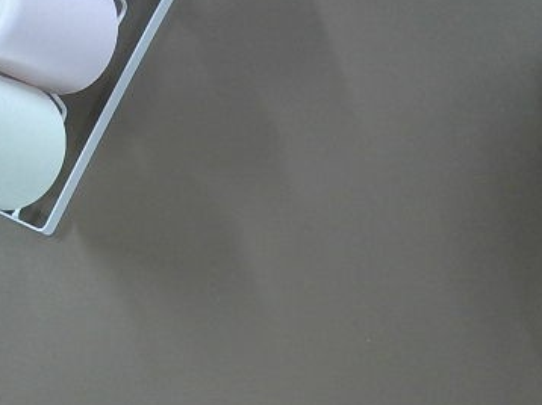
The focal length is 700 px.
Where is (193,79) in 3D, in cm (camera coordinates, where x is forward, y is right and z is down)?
(50.1, -5.5, -8.6)

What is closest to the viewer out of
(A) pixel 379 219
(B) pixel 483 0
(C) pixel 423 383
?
(C) pixel 423 383

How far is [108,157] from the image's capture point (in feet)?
1.615

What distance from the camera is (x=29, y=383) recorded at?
1.491 ft

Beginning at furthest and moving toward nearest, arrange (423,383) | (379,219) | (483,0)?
1. (483,0)
2. (379,219)
3. (423,383)

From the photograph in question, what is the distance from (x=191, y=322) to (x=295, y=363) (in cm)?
7.3

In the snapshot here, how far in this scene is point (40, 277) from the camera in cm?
47.4

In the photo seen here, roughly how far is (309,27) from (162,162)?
0.137 metres

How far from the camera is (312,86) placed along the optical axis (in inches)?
19.28

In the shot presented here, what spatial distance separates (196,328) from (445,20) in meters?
0.264

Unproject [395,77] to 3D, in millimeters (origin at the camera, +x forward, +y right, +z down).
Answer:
(485, 82, -82)

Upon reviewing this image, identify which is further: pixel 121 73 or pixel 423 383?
pixel 121 73

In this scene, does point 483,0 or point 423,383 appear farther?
point 483,0

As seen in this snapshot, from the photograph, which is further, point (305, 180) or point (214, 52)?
point (214, 52)

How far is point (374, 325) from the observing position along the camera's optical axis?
0.444 metres

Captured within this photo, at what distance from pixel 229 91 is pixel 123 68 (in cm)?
8.0

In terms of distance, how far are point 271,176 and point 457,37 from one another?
0.501 ft

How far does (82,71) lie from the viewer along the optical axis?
15.94 inches

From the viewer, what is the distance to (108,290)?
46.7cm

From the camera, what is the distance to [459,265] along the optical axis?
449 mm

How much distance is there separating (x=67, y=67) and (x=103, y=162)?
4.28 inches

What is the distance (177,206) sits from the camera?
0.478m

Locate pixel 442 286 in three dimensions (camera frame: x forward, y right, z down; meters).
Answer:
(0.447, 0.106, 0.053)
